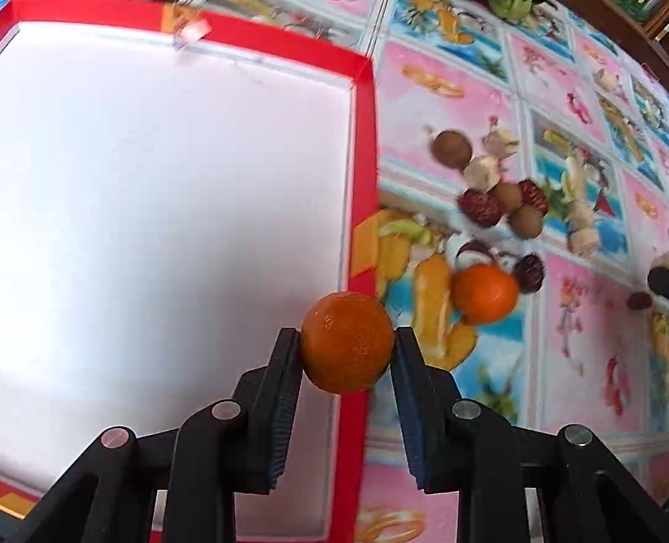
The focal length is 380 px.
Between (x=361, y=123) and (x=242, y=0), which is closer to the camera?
(x=361, y=123)

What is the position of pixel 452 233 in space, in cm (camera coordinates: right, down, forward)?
(7.0, -2.2, 21.5)

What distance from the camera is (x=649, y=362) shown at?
9.28 inches

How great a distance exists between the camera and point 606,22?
89.7 cm

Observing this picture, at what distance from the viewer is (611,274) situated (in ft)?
0.827

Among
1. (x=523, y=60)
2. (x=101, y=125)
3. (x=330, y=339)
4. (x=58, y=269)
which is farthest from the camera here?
(x=523, y=60)

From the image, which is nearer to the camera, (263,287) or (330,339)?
(330,339)

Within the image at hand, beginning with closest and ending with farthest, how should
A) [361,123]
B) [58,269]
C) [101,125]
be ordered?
[58,269], [101,125], [361,123]

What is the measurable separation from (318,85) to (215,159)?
3.48 inches

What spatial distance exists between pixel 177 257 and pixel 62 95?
0.407ft

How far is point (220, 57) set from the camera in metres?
0.198

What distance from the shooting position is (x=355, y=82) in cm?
21.6

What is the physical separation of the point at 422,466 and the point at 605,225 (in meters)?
0.309

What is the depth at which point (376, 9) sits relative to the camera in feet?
0.913

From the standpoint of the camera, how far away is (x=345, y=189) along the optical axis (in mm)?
197

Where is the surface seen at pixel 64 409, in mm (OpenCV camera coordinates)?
(-111, 60, 119)

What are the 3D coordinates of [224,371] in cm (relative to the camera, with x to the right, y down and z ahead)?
(-4.5, 4.2, 14.8)

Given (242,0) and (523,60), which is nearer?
(242,0)

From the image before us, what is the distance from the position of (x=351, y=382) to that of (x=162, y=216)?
113 mm

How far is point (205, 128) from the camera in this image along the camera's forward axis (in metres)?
0.181

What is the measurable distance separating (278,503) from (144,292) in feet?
0.347

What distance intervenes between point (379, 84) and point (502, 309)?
0.174m

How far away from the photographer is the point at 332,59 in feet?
0.663
